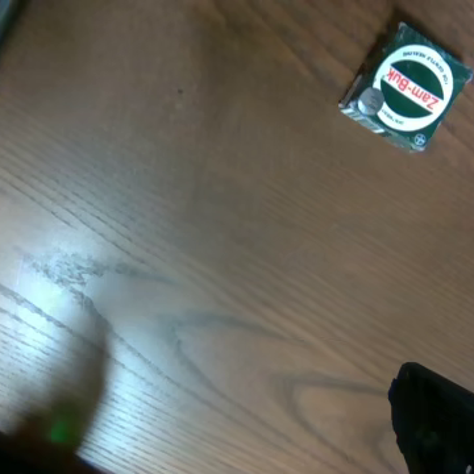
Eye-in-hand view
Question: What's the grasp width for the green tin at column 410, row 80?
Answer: Probably around 6.6 cm.

